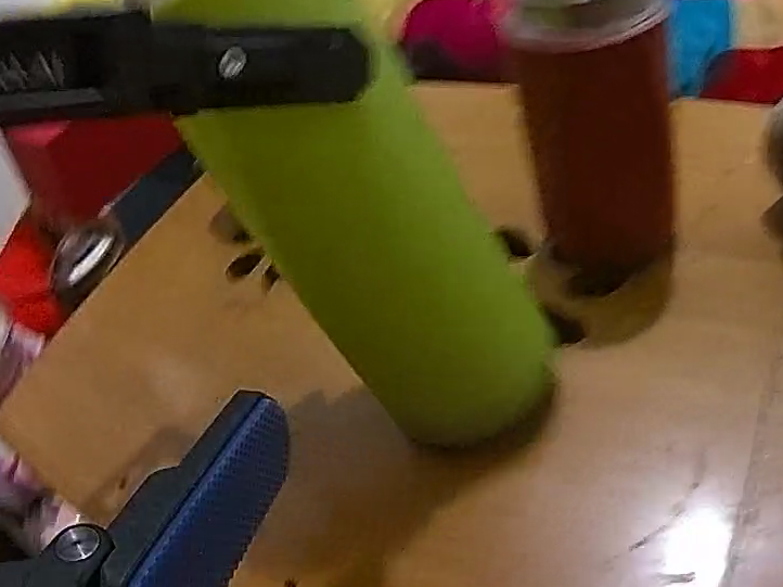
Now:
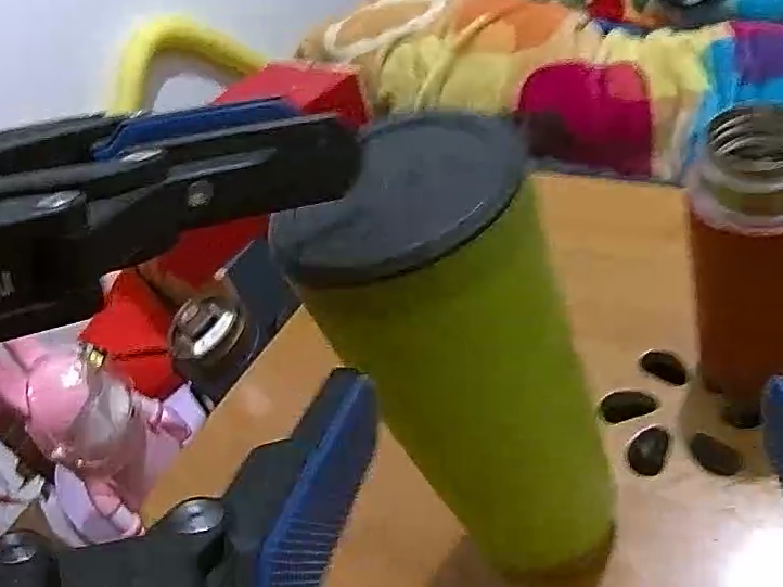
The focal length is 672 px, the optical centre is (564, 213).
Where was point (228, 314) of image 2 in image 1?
[106, 239]
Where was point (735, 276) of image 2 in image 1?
[559, 113]
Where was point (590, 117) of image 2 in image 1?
[469, 41]
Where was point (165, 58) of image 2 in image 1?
hidden
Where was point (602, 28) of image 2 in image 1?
out of view
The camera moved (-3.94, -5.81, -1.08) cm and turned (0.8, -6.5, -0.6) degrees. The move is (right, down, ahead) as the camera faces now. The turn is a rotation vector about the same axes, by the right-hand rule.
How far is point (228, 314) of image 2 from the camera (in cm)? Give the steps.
Same point in image 1: (106, 239)
Lens distortion: too large to triangulate
Depth by eye ≈ 49.8 cm
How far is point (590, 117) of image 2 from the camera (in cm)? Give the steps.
Same point in image 1: (469, 41)
Lens distortion: small
Corrected for the turn = (469, 41) rotated by (-0.8, 6.5, 0.6) degrees = (548, 52)
Parallax in y = 52 - 117 = -65 px
Pixels from centre = 52 - 213 = -161 px
Depth = (focal length · move down - pixels from centre · move ahead) / parallax = (672 · (-5.81) - (-161) · (-1.08)) / (-65) = (-3904.32 - 173.88) / (-65) = -4078.2 / (-65) = 62.7 cm
